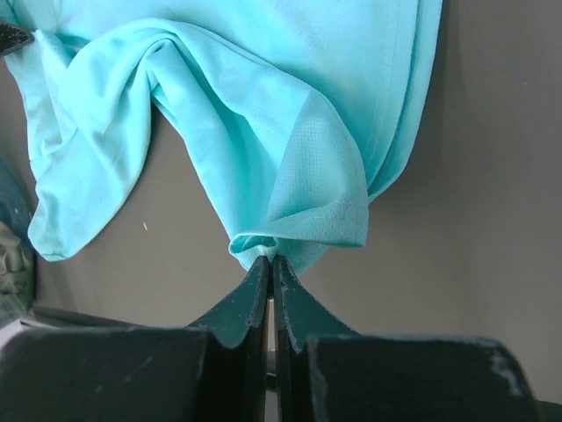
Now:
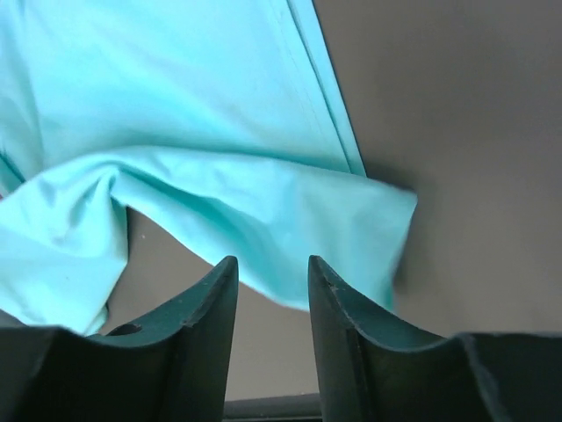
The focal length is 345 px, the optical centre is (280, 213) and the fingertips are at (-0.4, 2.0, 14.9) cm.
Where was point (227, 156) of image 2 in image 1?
[279, 73]
